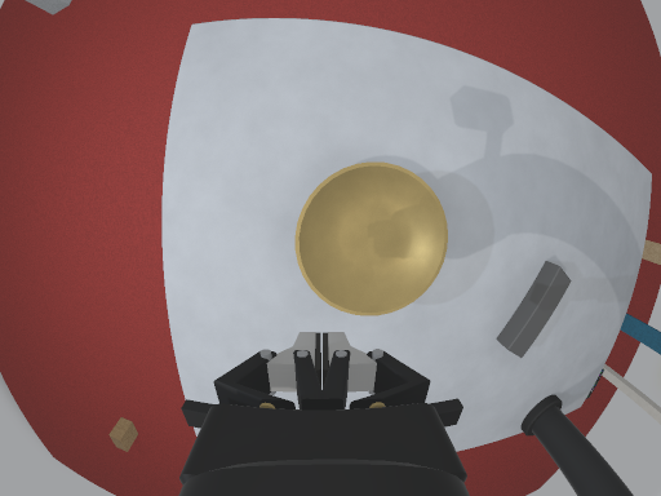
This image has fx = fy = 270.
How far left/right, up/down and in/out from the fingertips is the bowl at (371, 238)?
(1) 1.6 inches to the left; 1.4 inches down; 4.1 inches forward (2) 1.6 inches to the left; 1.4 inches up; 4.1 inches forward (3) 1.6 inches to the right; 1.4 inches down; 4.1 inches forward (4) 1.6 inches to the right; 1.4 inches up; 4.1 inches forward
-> (4)
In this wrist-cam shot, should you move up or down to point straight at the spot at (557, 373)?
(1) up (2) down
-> (2)
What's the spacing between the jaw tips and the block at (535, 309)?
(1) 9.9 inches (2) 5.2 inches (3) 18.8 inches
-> (1)
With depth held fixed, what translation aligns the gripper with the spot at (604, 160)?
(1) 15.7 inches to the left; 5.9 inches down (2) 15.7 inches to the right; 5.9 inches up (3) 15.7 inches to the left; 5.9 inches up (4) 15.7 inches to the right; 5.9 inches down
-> (2)
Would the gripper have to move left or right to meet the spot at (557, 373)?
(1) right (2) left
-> (1)
